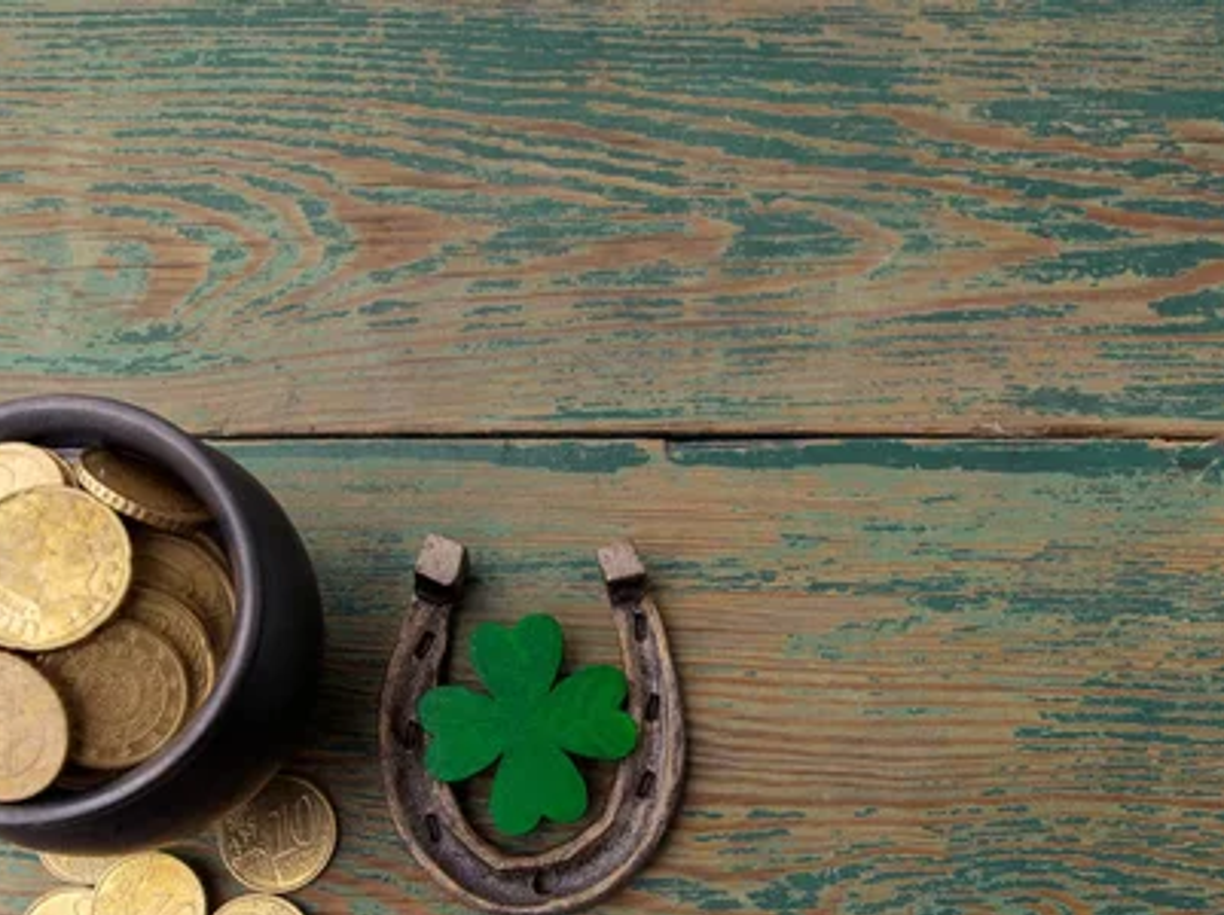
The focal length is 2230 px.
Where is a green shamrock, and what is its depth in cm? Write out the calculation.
Location: (526, 724)
Edges: (456, 782), (590, 666)
Span in pixels = √((590 - 456)² + (782 - 666)²) = 177 px
True span ≈ 2.9 cm
Distance from the camera = focal length · true span / span in pixels = 2230 · 2.9 / 177 = 36.5 cm
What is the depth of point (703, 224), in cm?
38.5
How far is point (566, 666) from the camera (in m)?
0.372
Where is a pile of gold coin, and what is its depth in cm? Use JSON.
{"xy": [47, 620], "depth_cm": 32.3}
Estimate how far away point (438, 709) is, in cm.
36.1
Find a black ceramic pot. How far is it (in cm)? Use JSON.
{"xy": [209, 733], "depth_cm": 31.7}
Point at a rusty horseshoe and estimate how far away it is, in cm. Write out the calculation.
Location: (630, 785)
Edges: (459, 544), (563, 913)
Span in pixels = √((563 - 459)² + (913 - 544)²) = 383 px
True span ≈ 6.3 cm
Distance from the camera = focal length · true span / span in pixels = 2230 · 6.3 / 383 = 36.7 cm
